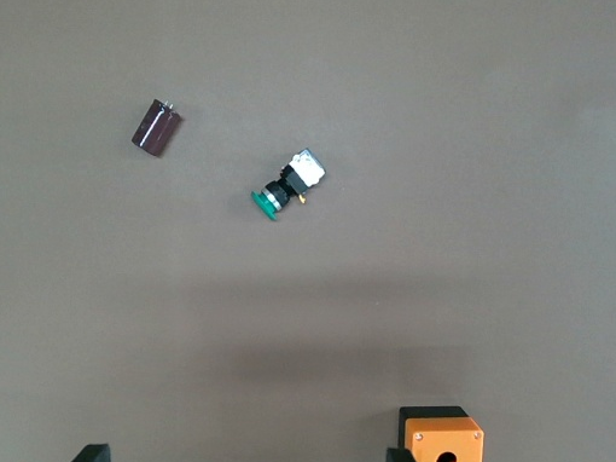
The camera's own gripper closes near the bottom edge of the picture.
* **up-down alignment to the dark purple cylinder, tool frame:** 18.8 centimeters up
* **fingertip move to the green-capped button:** 1.4 centimeters to the right; 12.5 centimeters up; 34.7 centimeters forward
* **the dark purple cylinder side-to-side offset from the fingertips:** 11.7 centimeters to the left
